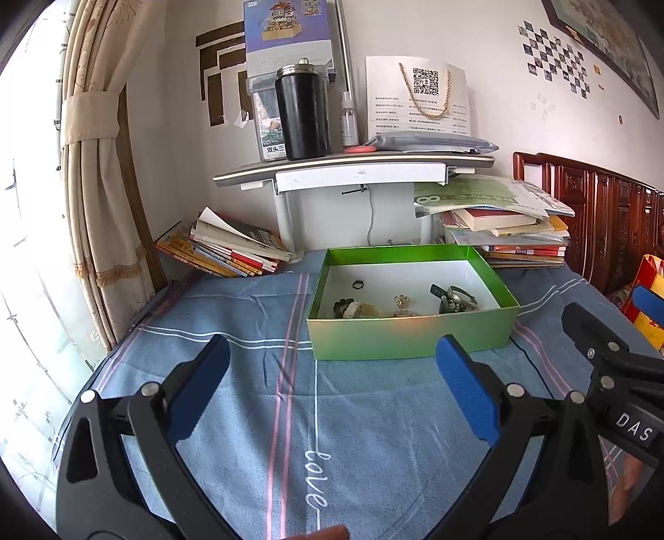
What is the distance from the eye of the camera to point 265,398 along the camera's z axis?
10.79 inches

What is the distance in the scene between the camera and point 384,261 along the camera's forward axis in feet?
1.546

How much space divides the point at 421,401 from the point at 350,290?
250 millimetres

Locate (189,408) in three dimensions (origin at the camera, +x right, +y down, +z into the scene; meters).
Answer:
(-0.049, 0.050, 0.067)

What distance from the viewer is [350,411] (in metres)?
0.253

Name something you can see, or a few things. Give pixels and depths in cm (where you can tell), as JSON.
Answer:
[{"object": "black flask", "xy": [302, 114], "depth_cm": 33.8}, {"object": "watch", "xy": [455, 297], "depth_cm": 36.8}, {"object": "white shelf", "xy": [353, 168], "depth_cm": 33.2}, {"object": "blue striped cloth", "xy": [291, 416], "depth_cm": 25.2}, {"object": "green box", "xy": [411, 337], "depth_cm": 29.1}, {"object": "dark ring", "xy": [358, 285]}]

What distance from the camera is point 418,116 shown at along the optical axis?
43.9cm

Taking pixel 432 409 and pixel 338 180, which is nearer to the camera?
pixel 432 409

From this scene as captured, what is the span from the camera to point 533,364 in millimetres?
244

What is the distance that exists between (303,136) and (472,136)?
0.503m

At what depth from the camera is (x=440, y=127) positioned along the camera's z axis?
0.450 meters

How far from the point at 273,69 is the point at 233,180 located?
29.8cm

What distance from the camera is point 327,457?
201 millimetres

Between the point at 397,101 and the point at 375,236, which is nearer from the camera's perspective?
the point at 397,101

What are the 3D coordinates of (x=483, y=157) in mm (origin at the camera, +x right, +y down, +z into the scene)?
(245, -172, 334)

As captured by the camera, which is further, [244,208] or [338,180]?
[244,208]

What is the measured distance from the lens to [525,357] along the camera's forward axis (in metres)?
0.260

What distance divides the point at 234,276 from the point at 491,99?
0.841 m
